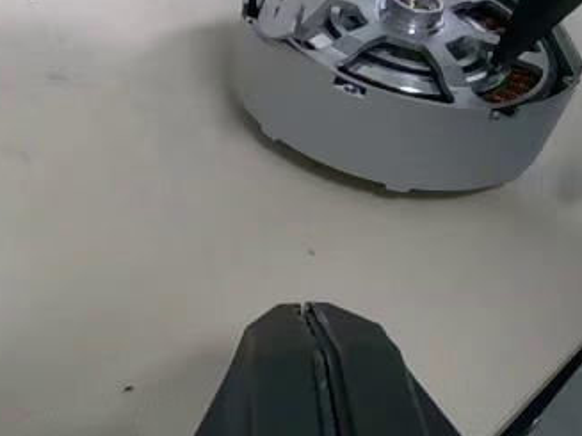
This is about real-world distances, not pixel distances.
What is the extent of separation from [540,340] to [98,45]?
15.1 cm

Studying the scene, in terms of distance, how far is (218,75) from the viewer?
217 mm

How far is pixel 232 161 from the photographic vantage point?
19.0cm

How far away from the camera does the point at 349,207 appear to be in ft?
0.61

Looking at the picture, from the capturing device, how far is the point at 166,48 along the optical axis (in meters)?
0.22

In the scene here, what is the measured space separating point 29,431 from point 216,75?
13.0cm

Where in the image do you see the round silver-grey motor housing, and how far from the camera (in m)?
(397, 79), 0.182 m

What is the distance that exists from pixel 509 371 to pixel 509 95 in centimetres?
7.5

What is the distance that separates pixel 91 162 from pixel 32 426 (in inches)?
3.08

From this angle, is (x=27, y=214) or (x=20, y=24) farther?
(x=20, y=24)

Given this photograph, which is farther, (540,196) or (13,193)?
(540,196)

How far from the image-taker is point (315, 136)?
187 millimetres

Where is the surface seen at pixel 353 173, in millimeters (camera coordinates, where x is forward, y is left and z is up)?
(189, -16, 12)

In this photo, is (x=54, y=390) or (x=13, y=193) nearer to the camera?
(x=54, y=390)

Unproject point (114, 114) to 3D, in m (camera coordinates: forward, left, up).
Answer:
(0.193, 0.049, 0.028)

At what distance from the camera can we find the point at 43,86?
0.643 feet

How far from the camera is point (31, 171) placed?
0.17 m

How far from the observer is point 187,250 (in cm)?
16.3
